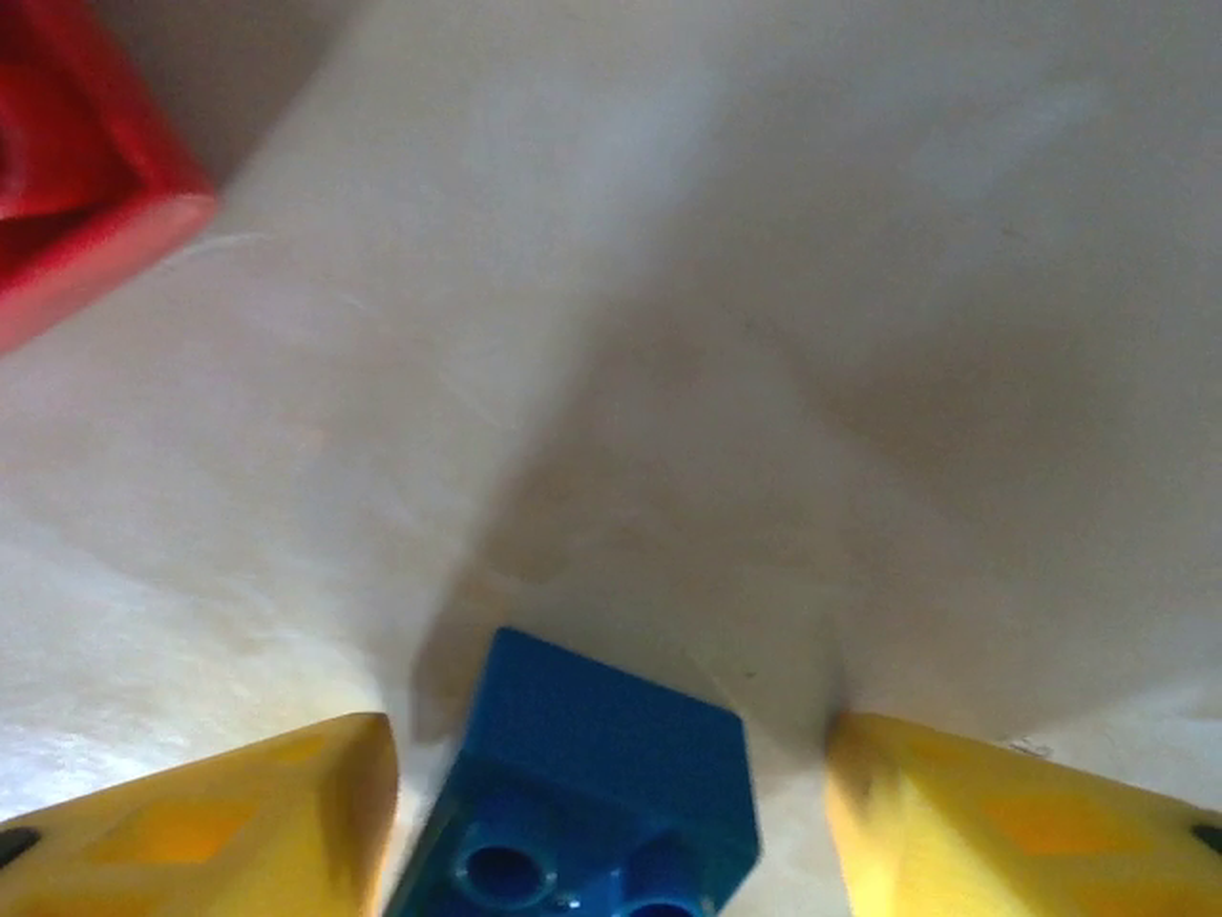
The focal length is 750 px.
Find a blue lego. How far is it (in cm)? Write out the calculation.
Location: (596, 765)
Edges: (449, 772), (740, 883)
Size in the image = √((740 − 449)² + (883 − 772)²) = 311 px
Actual size ≈ 3.1 cm
Distance = focal length × actual size / size in the image = 750 × 3.1 / 311 = 7.5 cm
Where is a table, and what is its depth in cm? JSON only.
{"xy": [764, 287], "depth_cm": 6.9}
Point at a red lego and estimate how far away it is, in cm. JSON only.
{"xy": [75, 174], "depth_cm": 5.1}
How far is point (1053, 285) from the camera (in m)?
0.068
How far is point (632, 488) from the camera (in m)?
0.078
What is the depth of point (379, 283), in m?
0.071
